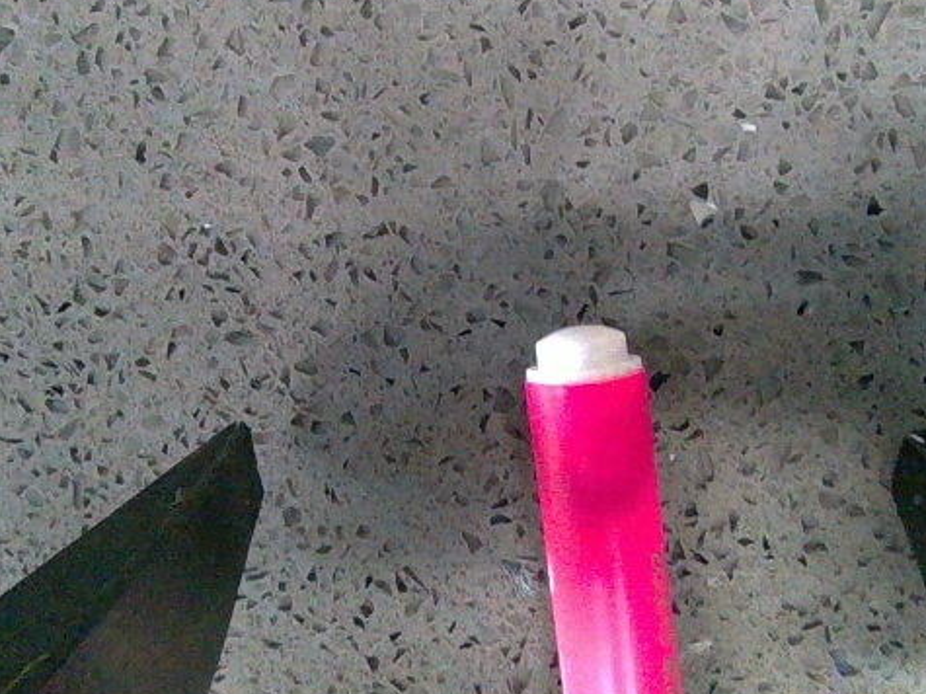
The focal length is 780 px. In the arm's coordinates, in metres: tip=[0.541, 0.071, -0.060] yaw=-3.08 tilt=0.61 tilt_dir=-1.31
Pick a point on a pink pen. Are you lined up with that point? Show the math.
Pink pen: at (605, 560)
Going straight down, the gripper lands at: (559, 450)
Error right in the image: about 0.006 m
Error up in the image: about -0.012 m
Image right, in the arm's axes = (cos(yaw), sin(yaw)) = (cos(-3.08), sin(-3.08)) = (-0.998, -0.062)
Image up, in the arm's axes = (-sin(yaw), cos(yaw)) = (0.062, -0.998)
Move = error right * image right + error up * image up = 0.006 * (-0.998, -0.062) + (-0.012) * (0.062, -0.998) = (-0.007, 0.012) m
Goal = tip + move = (0.541, 0.071) + (-0.007, 0.012) = (0.534, 0.083) m
Distance to move = sqrt((-0.007)^2 + 0.012^2) = 0.014 m
Lined up (within 0.02 m)? 0.014 < 0.02, so yes
